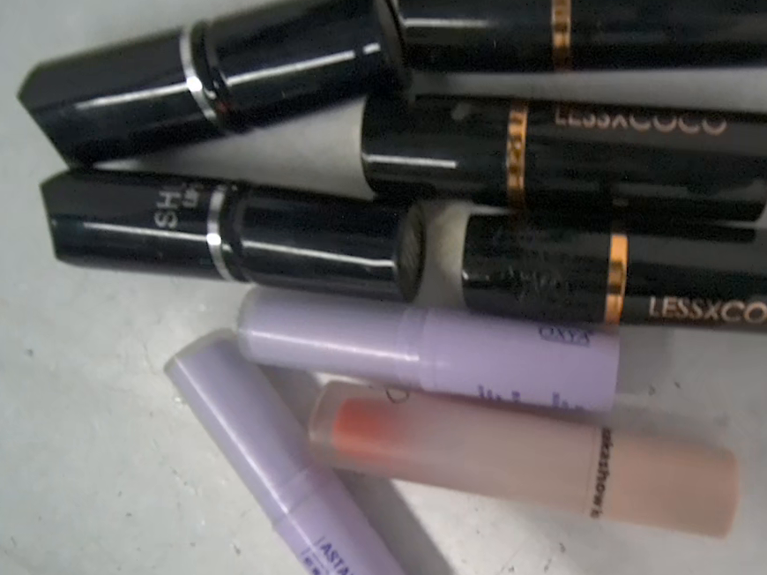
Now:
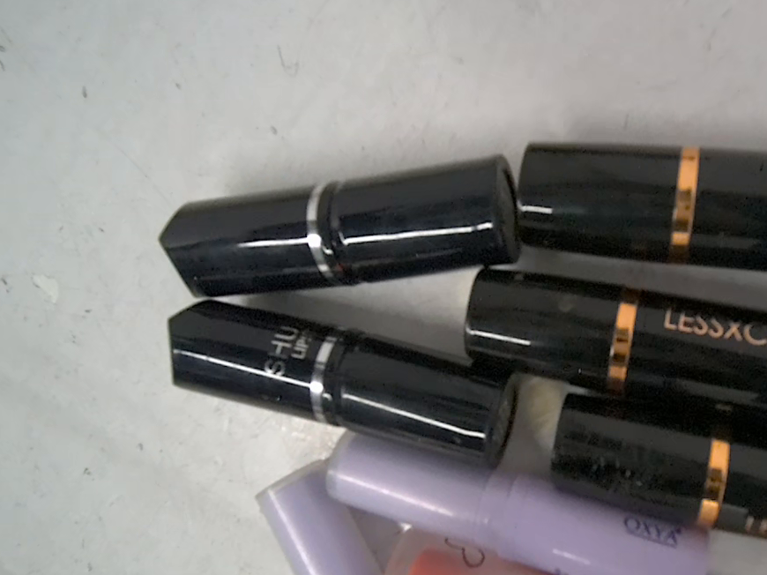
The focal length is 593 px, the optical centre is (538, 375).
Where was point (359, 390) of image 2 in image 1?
[260, 230]
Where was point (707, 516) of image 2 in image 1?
[613, 310]
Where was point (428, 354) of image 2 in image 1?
[327, 194]
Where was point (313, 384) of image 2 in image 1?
[210, 235]
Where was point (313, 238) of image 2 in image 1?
[192, 82]
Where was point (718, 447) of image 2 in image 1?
[617, 242]
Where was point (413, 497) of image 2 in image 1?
[329, 342]
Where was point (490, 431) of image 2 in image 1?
[399, 259]
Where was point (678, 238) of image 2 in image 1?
[559, 40]
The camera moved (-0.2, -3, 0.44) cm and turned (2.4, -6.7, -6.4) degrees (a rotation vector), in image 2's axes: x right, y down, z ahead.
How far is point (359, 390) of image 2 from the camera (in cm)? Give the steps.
Same point in image 1: (260, 230)
Lens distortion: small, but non-square pixels can throw off triangulation
Depth by eye ~ 12.4 cm
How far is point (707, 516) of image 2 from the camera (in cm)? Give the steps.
Same point in image 1: (613, 310)
Lens distortion: small, but non-square pixels can throw off triangulation
Depth by eye ~ 11.3 cm
